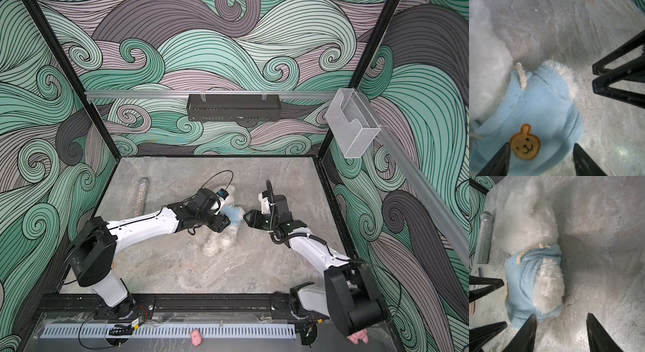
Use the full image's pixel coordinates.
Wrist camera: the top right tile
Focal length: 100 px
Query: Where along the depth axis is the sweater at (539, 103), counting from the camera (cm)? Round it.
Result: ~10 cm
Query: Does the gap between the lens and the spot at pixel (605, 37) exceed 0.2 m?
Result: yes
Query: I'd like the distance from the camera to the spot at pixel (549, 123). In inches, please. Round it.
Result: ~4 in
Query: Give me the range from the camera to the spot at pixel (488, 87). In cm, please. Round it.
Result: ~9 cm
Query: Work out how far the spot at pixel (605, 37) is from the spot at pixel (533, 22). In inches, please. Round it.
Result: ~8 in
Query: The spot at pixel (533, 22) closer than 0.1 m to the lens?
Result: no
